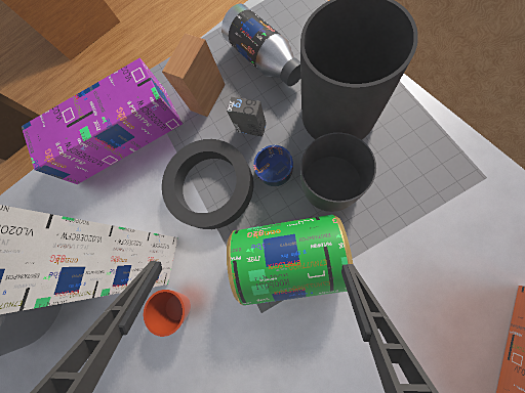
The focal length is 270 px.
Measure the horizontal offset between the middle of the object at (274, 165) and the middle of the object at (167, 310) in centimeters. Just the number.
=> 19.7
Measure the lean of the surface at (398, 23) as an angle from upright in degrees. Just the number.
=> 0
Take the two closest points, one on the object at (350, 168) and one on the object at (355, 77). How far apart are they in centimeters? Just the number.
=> 1.2
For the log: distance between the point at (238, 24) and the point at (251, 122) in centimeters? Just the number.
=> 13.1
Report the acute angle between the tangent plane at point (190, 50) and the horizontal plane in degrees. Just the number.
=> 1
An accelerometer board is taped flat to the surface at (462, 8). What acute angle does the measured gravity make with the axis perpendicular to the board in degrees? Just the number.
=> 90
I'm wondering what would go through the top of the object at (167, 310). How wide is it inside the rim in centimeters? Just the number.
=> 4.1
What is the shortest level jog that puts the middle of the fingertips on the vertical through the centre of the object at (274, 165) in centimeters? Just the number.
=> 11.2
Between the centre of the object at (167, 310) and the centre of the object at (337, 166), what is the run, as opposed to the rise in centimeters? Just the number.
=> 22.8
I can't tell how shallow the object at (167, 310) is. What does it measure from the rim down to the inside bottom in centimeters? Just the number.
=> 3.0
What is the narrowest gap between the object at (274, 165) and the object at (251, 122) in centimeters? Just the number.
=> 2.5
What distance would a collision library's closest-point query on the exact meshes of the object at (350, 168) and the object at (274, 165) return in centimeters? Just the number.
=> 1.2
